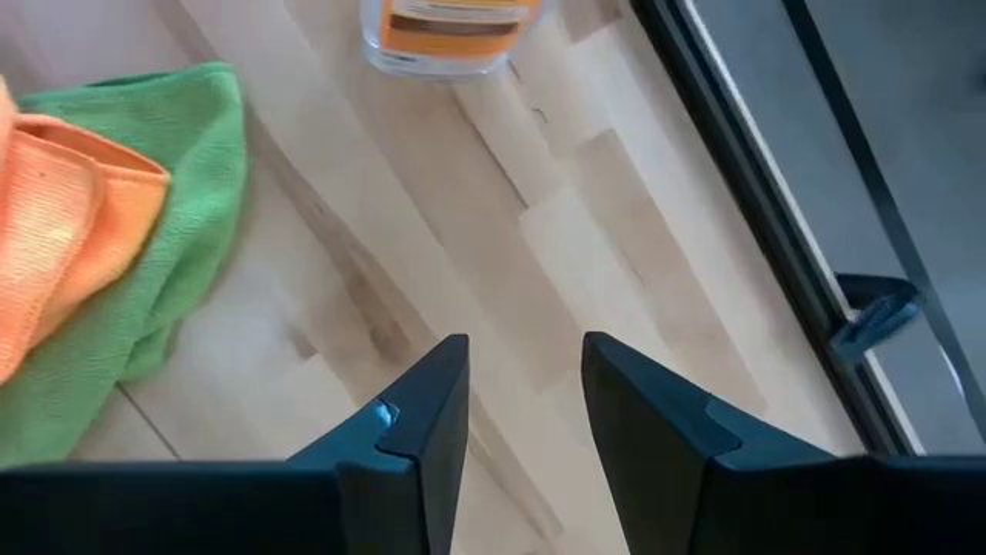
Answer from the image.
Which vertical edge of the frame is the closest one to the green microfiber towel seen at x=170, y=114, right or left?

Left.

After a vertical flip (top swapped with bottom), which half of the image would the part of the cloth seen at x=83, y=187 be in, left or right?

Left.

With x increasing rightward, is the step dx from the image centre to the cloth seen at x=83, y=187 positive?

No.

